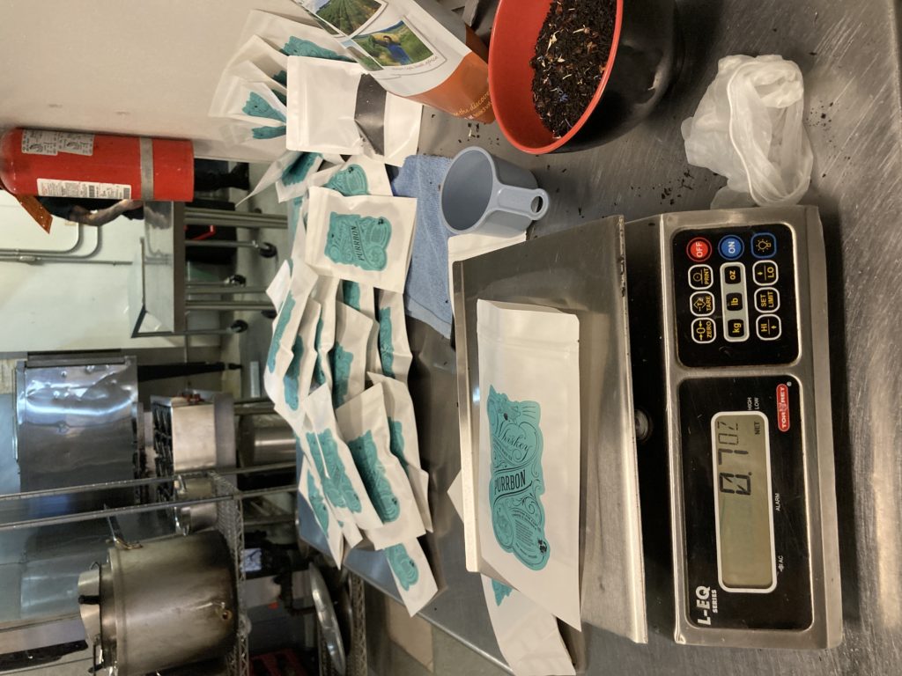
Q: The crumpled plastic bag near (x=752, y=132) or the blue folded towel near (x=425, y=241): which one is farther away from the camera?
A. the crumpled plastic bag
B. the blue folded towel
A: B
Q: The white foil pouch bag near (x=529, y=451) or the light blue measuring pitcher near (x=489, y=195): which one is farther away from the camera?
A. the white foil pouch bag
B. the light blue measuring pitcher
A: B
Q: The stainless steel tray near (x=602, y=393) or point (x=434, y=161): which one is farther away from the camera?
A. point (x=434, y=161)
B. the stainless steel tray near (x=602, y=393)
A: A
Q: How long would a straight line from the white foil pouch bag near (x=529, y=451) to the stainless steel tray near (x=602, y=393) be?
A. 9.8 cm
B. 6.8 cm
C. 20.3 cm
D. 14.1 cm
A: B
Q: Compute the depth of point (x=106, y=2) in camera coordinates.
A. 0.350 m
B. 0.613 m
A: B
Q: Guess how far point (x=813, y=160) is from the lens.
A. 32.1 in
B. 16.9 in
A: B
